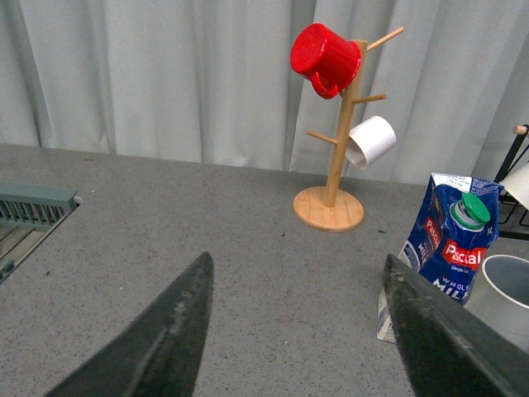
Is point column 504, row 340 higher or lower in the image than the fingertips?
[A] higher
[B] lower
[B]
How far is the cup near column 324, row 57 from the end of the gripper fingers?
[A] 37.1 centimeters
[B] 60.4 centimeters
[A]
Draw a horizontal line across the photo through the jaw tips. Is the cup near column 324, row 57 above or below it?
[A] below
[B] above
[B]
